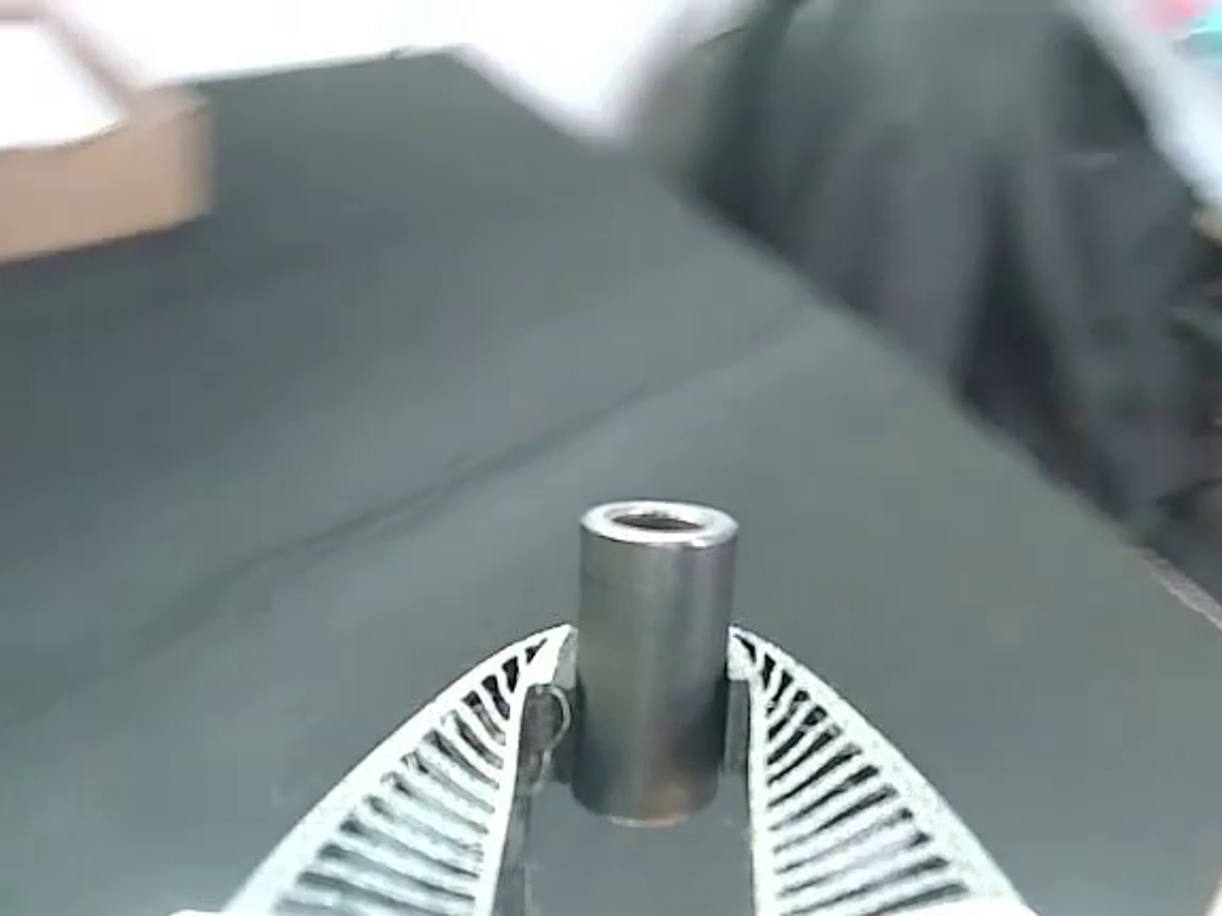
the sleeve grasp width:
2 cm
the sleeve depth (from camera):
12 cm
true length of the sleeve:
4 cm
